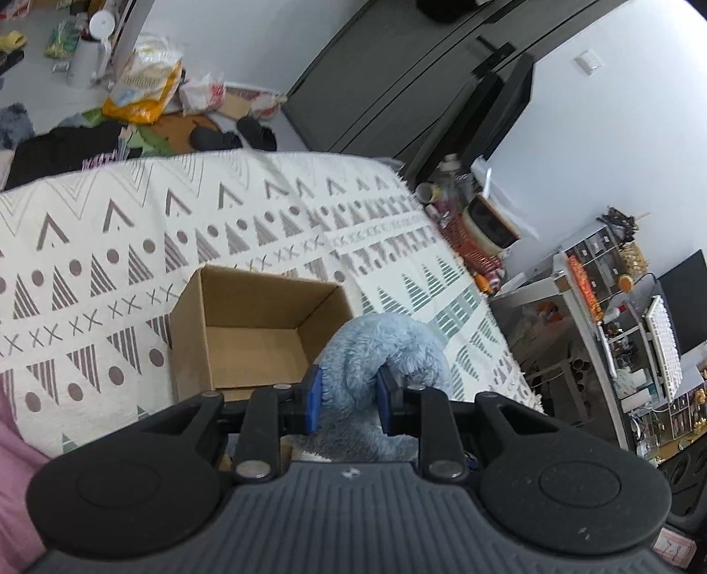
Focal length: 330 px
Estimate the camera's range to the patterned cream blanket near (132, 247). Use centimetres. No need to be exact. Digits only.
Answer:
30
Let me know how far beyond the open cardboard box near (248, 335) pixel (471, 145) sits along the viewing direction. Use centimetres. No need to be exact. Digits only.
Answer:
41
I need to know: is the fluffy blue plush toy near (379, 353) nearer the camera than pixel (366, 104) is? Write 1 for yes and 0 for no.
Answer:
1
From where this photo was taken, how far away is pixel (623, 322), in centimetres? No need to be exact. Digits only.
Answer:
79
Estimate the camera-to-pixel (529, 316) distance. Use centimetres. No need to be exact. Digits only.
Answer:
101
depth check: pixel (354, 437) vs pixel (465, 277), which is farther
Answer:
pixel (465, 277)
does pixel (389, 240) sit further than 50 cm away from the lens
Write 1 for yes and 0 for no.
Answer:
1
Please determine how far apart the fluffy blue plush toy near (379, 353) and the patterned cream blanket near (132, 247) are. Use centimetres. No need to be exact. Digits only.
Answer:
30
